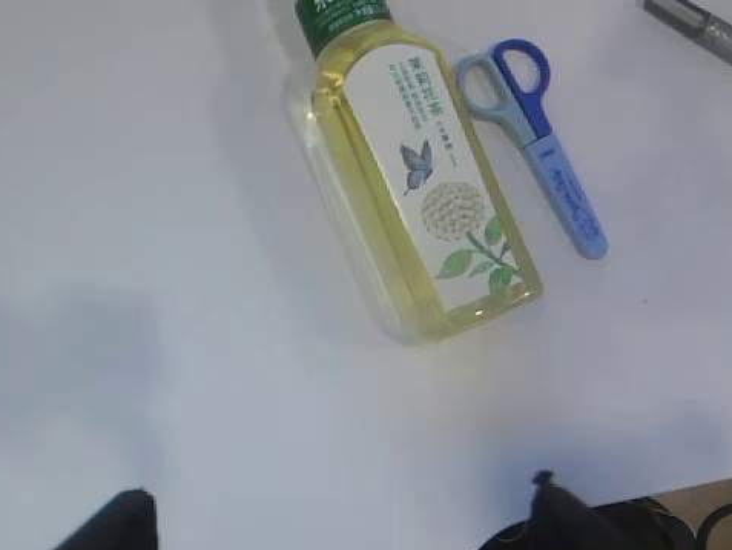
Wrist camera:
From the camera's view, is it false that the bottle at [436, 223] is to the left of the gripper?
yes

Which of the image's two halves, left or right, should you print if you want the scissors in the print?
right

